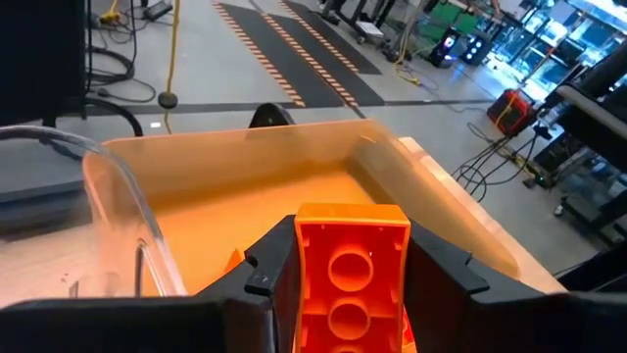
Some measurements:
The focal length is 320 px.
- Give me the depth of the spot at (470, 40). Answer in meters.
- 4.36 metres
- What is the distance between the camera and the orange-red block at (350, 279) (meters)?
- 0.09 metres
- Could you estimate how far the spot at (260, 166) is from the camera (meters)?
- 0.25 metres
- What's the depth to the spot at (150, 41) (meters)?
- 1.88 metres
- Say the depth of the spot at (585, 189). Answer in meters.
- 3.03 metres
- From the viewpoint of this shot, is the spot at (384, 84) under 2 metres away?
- no
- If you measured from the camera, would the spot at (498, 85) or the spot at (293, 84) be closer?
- the spot at (293, 84)
